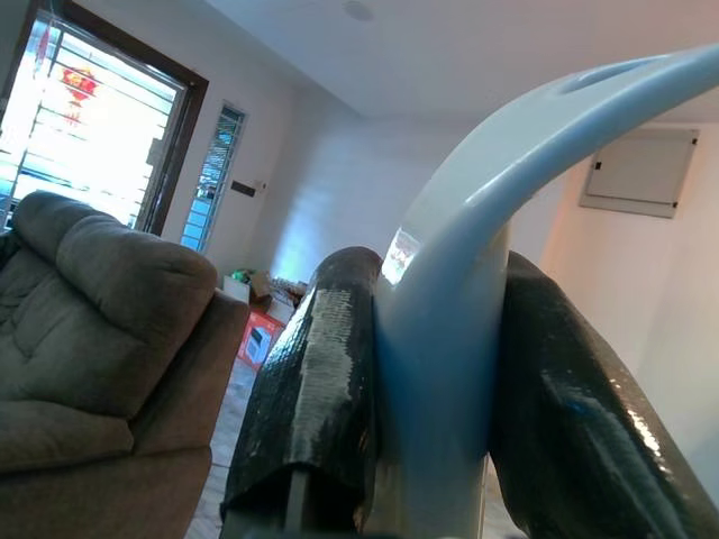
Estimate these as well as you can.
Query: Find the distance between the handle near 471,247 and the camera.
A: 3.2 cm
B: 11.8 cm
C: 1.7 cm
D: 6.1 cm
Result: D
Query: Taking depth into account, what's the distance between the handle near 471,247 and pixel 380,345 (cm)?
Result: 1.9 cm
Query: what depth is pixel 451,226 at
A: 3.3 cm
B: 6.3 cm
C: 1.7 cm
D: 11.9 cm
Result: B
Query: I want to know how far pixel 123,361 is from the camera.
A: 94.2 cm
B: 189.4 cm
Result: A
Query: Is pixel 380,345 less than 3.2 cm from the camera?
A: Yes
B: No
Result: B
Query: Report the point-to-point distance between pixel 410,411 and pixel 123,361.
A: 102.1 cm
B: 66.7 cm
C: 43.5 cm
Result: A
